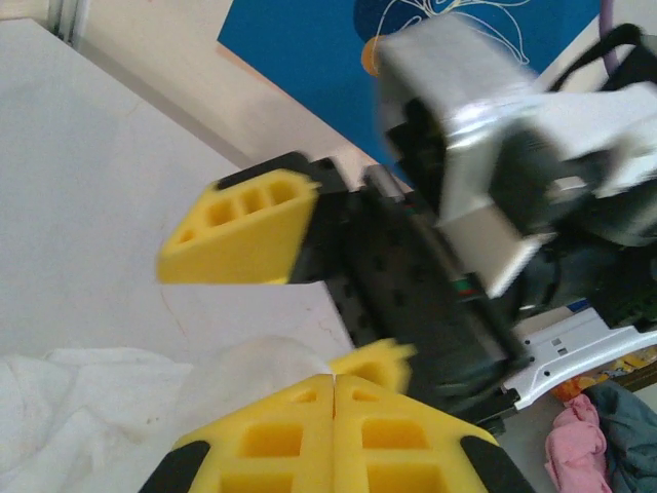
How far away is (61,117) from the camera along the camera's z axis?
0.52 meters

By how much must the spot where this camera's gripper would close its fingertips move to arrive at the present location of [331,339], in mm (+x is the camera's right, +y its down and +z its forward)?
(1, 87, 435)

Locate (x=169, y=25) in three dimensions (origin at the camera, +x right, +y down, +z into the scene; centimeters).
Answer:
(-25.1, -34.7, 63.0)

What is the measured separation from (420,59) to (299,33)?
55.6 cm

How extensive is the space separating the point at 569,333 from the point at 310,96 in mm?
481

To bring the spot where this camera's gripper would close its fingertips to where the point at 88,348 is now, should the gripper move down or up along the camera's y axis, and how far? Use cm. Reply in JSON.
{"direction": "down", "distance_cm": 5.7}

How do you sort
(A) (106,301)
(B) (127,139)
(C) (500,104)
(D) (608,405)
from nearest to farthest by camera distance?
1. (C) (500,104)
2. (A) (106,301)
3. (B) (127,139)
4. (D) (608,405)

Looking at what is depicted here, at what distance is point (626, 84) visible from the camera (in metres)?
0.14

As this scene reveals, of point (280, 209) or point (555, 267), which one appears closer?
point (280, 209)

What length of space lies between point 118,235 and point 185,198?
0.12 metres

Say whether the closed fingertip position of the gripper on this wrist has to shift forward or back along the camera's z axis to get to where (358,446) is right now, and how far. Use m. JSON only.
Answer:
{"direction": "back", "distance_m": 0.031}

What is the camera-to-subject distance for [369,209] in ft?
0.54

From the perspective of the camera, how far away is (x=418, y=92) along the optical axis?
105mm

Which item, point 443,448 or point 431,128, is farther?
point 431,128

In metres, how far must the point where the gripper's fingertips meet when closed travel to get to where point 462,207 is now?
0.07

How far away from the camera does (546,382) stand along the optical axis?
0.39m

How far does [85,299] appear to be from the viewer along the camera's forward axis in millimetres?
385

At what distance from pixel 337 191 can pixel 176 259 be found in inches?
2.47

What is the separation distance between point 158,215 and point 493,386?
46.6 centimetres

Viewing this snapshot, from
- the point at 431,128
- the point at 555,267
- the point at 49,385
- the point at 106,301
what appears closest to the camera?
the point at 431,128

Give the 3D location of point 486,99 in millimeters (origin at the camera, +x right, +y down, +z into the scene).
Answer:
(36, -33, 91)

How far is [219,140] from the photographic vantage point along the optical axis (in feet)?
2.31

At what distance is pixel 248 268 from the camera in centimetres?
16.3

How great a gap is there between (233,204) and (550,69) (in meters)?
0.55

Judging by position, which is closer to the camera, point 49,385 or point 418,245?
point 418,245

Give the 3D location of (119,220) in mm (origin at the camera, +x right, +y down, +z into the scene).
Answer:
(-242, -30, 464)

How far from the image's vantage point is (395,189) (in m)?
0.16
